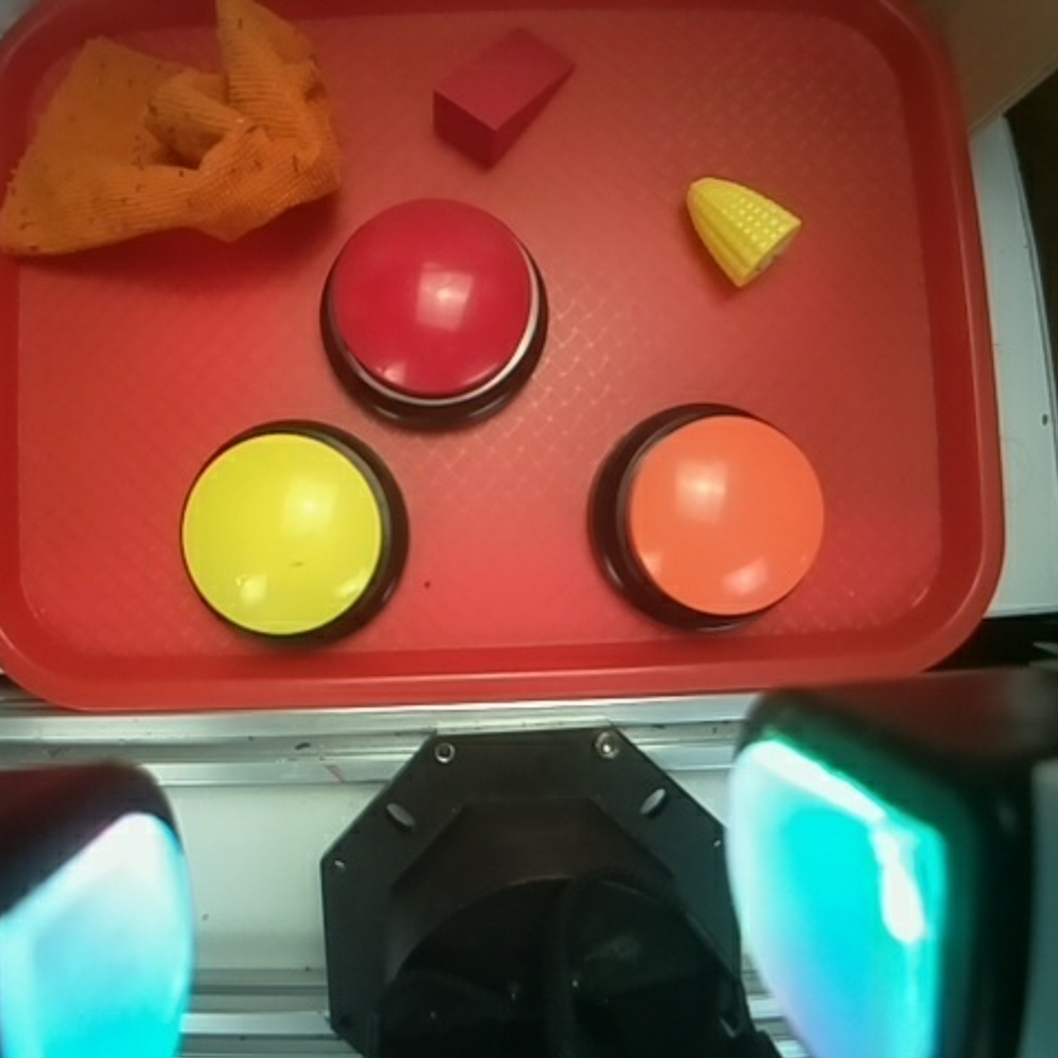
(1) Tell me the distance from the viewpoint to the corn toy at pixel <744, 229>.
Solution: Approx. 26.3 centimetres
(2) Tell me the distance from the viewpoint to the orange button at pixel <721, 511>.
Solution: Approx. 25.1 centimetres
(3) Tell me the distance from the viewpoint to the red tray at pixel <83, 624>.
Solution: Approx. 27.8 centimetres
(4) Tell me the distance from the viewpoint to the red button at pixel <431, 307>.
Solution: Approx. 24.9 centimetres
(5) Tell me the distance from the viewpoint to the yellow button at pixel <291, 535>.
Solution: Approx. 24.6 centimetres
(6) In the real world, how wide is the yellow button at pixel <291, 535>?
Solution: Approx. 7.7 centimetres
